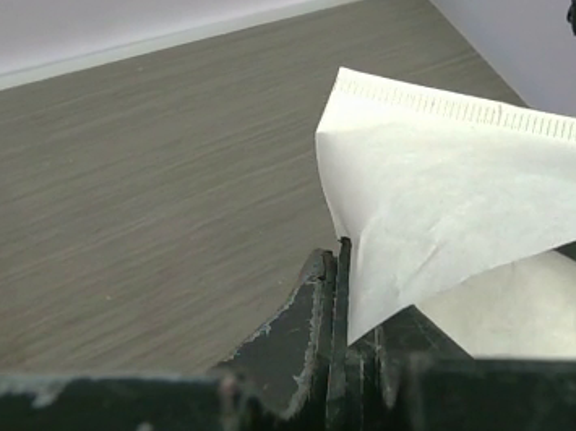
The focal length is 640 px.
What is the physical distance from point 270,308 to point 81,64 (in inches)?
13.86

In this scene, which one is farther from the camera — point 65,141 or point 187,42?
point 187,42

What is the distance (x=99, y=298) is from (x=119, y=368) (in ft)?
0.220

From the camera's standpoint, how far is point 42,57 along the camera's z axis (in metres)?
0.719

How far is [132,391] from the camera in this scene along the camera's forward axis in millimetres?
35

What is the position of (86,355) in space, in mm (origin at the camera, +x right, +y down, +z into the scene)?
(-164, 115, 551)

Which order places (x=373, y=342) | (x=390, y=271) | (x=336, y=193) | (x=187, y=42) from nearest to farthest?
(x=373, y=342)
(x=390, y=271)
(x=336, y=193)
(x=187, y=42)

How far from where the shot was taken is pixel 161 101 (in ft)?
2.349

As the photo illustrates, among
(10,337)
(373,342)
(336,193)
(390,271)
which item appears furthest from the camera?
(10,337)

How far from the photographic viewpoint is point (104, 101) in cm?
70.2

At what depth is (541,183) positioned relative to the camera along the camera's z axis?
14.3cm

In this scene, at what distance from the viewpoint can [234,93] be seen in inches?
29.17

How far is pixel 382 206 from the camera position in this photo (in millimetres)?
141

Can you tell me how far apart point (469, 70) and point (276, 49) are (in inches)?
10.46

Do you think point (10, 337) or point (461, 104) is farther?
point (10, 337)

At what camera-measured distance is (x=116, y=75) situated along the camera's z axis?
0.725 meters

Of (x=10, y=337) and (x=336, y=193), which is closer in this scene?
(x=336, y=193)

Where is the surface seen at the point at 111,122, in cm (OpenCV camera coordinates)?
(-18.3, -9.8, 68.9)

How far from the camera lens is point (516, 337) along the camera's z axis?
147mm

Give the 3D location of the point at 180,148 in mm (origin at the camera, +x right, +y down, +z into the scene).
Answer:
(-110, -71, 685)

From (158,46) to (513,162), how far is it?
0.673 metres

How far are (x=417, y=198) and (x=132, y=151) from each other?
1.857ft

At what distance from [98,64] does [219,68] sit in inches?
5.25
